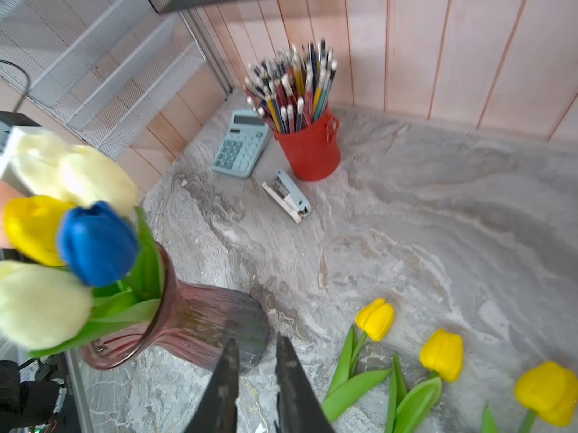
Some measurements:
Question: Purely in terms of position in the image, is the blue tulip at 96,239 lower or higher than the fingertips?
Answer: higher

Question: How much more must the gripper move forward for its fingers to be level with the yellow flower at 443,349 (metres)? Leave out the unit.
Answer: 0.099

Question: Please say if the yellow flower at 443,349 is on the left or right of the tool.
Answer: right

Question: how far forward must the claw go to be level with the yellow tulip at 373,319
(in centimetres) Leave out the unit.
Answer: 13.7

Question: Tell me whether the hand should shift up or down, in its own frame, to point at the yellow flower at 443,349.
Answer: down

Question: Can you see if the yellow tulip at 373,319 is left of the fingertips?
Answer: no

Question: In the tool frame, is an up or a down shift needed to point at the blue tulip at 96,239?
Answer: up

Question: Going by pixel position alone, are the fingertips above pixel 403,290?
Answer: no

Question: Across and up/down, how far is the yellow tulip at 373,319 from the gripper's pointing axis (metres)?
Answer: 0.130 to the right, 0.138 down

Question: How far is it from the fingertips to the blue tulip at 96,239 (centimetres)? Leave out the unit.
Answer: 8.7

